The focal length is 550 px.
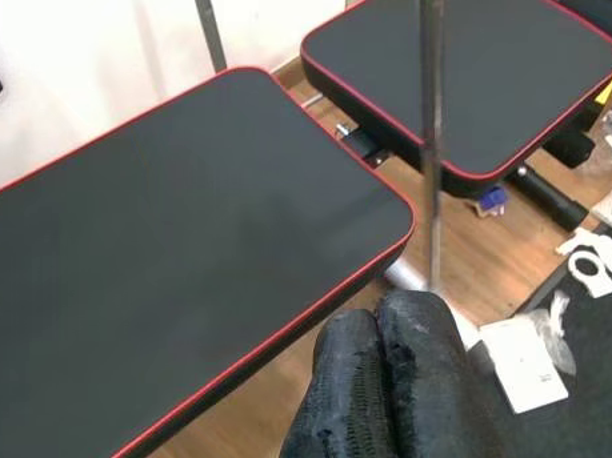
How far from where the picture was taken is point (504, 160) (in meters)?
0.490

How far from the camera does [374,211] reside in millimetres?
461

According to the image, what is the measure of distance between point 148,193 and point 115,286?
3.49 inches

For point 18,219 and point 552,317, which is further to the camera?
point 552,317

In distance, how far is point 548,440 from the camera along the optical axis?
782 mm

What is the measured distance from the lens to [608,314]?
0.881 metres

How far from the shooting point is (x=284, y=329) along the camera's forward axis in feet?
1.334

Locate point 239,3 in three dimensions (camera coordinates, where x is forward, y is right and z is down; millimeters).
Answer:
(936, -112, -386)

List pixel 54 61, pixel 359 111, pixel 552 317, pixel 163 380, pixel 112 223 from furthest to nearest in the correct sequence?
pixel 552 317 → pixel 54 61 → pixel 359 111 → pixel 112 223 → pixel 163 380

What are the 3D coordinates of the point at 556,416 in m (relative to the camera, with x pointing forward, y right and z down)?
(0.799, 0.386, 0.289)

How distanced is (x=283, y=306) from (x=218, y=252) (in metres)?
0.072

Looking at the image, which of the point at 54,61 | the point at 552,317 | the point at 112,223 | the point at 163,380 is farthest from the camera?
the point at 552,317

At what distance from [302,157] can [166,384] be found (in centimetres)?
22.5

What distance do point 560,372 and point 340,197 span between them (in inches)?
22.91

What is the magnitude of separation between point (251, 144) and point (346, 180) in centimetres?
9.5

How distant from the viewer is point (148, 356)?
40.0 cm

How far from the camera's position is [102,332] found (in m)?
0.411

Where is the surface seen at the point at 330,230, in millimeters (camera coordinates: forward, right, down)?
(451, 21, 2)

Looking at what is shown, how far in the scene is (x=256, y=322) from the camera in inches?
16.14

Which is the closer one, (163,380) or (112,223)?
(163,380)

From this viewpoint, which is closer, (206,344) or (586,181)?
(206,344)

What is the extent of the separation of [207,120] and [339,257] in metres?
0.193

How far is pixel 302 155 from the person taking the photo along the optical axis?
495 mm
